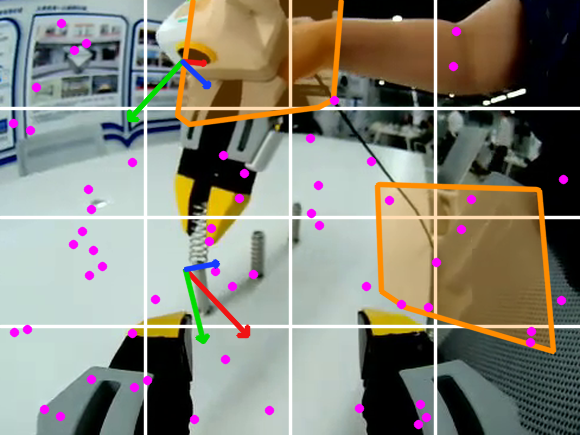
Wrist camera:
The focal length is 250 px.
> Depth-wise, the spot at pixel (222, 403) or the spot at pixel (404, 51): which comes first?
The spot at pixel (222, 403).
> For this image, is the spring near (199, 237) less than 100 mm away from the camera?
No.
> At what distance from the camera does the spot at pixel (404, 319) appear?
90 mm.
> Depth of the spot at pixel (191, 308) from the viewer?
228 mm.
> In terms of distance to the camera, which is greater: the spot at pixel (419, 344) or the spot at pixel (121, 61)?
The spot at pixel (121, 61).
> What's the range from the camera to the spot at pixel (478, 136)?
851 mm.
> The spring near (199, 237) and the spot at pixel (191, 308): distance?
92 mm.
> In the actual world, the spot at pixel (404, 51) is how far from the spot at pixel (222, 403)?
333 mm.
